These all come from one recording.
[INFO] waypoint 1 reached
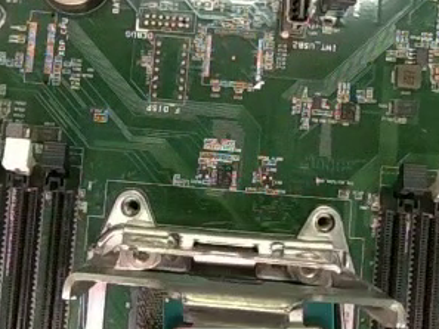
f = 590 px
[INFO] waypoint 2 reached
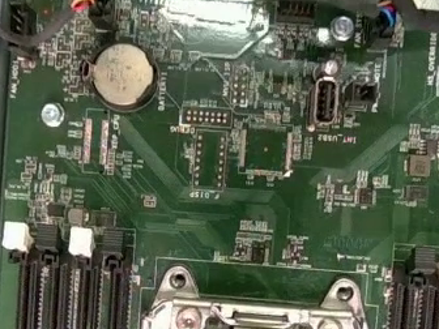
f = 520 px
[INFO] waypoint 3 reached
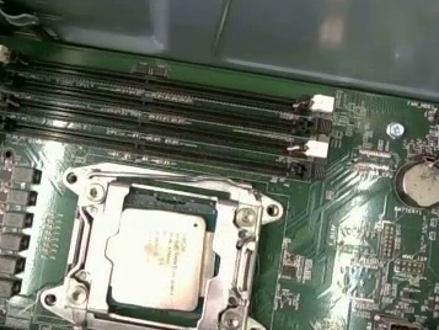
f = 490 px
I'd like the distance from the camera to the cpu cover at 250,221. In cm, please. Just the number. 22.1
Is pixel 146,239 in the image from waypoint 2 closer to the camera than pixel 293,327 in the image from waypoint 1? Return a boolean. False
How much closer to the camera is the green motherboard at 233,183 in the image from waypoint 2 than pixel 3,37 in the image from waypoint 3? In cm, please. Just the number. 5.0
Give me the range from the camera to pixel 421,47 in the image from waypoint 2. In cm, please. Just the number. 17.5
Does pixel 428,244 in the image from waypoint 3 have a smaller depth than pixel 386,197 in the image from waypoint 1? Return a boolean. False
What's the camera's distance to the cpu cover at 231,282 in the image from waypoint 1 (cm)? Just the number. 15.2
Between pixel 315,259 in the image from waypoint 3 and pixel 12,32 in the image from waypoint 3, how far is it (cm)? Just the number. 17.8
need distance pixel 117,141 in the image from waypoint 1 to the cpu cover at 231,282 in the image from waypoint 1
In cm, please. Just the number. 5.3
